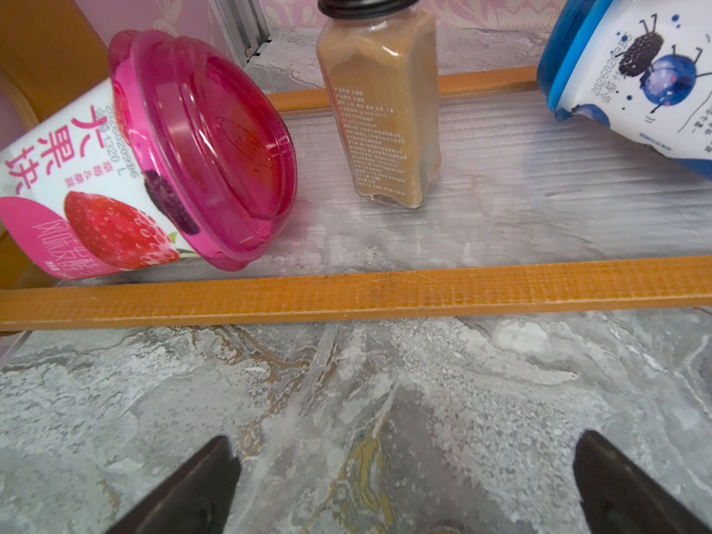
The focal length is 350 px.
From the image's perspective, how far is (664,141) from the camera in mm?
152

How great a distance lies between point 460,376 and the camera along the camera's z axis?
0.150 m

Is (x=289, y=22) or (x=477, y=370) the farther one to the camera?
(x=289, y=22)

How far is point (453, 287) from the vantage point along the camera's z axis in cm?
15.7

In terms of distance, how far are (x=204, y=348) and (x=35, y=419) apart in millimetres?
74

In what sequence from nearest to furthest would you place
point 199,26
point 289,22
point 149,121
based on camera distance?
point 149,121 → point 199,26 → point 289,22

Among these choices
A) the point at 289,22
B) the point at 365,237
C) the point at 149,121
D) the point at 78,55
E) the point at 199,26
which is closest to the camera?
the point at 149,121

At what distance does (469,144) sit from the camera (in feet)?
0.740

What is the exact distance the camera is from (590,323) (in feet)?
0.489

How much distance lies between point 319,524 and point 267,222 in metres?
0.119

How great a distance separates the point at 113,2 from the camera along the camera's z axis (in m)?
0.285

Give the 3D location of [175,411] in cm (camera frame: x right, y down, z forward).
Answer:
(-7.7, 5.9, 17.0)

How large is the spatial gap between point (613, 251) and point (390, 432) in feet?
0.453

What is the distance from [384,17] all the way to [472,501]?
0.170 meters

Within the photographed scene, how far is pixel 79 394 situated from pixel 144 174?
10.6cm

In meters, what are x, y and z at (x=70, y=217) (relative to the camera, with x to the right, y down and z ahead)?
(-0.121, -0.020, 0.170)

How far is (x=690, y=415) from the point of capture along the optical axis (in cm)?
12.2

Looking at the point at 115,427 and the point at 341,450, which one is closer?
the point at 341,450

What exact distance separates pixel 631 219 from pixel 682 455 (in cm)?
10.8

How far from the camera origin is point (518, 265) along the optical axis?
0.557 ft

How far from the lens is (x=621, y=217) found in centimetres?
17.2

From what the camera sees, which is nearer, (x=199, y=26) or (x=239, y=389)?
(x=239, y=389)

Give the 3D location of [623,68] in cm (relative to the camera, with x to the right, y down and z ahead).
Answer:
(13.2, -9.1, 15.1)
